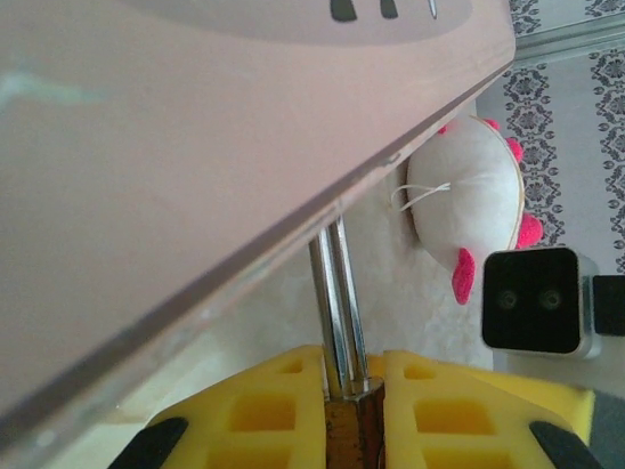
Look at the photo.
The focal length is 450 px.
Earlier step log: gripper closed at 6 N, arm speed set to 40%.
Operator: Depth estimate for the plush toy located at (469,197), please. Round it.
Robot: 29 cm.
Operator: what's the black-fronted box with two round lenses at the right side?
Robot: A camera module
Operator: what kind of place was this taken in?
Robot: Indoor room with patterned wallpaper
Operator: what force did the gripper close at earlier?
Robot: 6 N
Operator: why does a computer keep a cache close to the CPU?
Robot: It lets the CPU get frequently used data faster than fetching it from main memory.
Operator: what's the side-to-side gap from the fingers to the plush toy located at (469,197)
Round it.
Robot: 7 cm to the right.
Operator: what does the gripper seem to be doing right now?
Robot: Holding a metal-rod utensil
